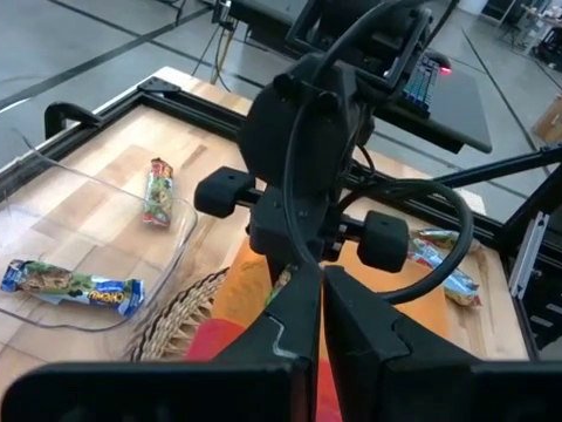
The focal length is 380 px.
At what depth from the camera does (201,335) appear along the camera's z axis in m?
0.33

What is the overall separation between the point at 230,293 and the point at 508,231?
1.724 ft

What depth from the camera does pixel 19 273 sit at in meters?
0.38

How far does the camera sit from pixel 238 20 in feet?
3.15

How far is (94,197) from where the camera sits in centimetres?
50.5

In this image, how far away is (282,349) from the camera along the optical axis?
0.06 m

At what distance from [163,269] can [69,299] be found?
10.5 centimetres

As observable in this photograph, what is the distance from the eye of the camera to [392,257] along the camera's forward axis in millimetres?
298

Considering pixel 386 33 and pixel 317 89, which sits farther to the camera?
pixel 386 33

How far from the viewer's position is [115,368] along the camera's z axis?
0.115ft

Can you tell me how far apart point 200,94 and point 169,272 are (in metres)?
0.45

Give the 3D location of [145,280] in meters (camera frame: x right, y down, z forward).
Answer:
(-0.155, 0.080, 0.437)

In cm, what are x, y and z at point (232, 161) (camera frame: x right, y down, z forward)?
(-8.3, -8.5, 65.5)

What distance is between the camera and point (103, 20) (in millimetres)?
2927

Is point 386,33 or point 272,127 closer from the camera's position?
point 272,127

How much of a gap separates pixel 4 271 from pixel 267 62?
3101 millimetres

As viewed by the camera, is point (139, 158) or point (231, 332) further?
point (139, 158)

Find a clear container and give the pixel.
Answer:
[48,223]
